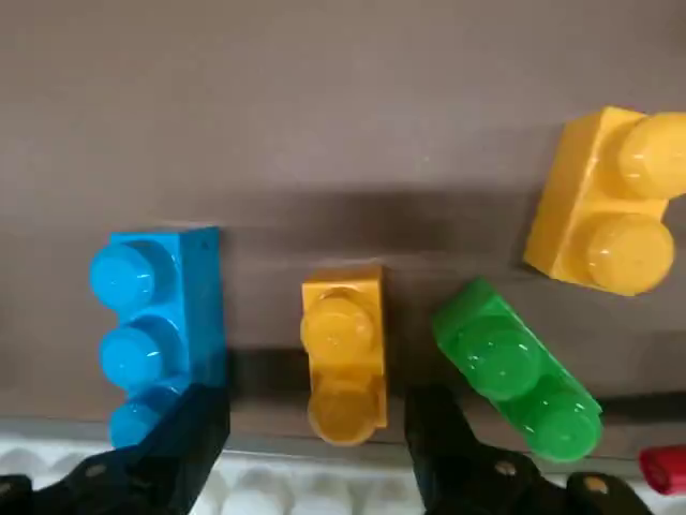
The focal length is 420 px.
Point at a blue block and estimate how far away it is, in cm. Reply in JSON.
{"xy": [158, 278], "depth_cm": 15.7}
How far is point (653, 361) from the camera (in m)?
0.189
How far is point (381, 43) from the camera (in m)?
0.180
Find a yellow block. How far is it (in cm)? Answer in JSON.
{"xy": [341, 327], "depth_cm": 14.7}
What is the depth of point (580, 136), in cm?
15.6
